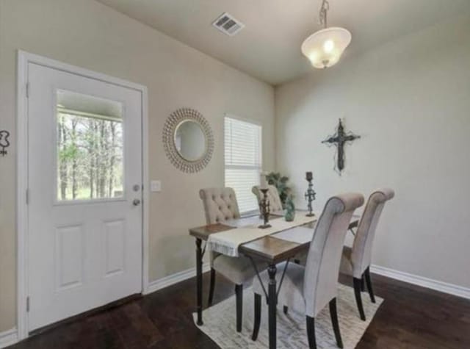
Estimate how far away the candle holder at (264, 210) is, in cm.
218.6
